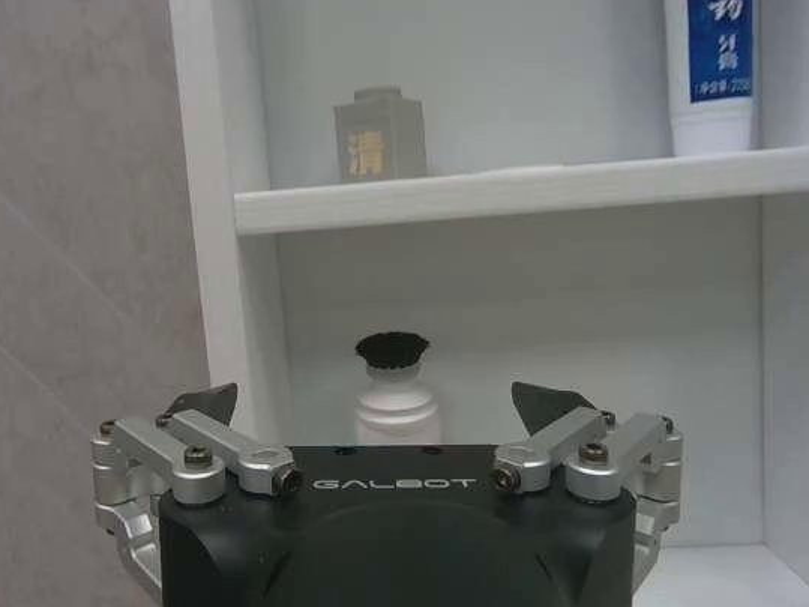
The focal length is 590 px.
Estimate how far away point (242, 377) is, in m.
0.247
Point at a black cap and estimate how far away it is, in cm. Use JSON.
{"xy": [392, 349], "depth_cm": 28.3}
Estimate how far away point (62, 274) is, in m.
0.352
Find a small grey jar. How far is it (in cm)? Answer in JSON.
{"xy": [380, 135], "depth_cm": 27.2}
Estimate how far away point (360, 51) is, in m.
0.321
